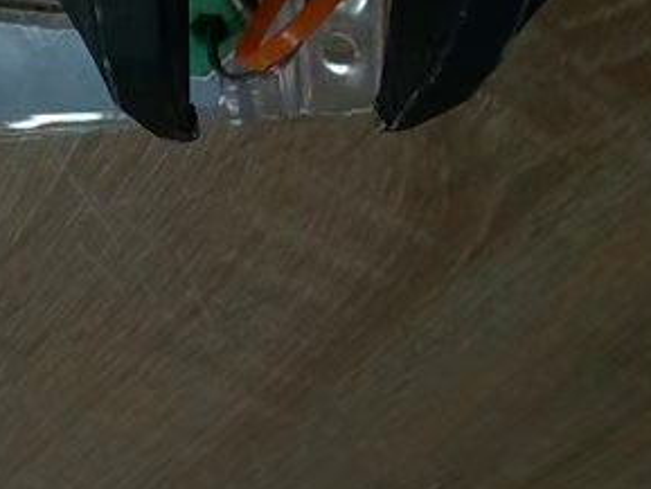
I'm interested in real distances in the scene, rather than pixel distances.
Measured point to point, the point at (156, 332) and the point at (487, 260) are 3.0 inches apart.
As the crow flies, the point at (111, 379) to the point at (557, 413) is 4.5 inches.
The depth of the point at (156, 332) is 8.3 inches.
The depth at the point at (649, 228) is 7.4 inches.
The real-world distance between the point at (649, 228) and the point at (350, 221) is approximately 2.3 inches.
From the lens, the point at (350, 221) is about 7.2 inches away.
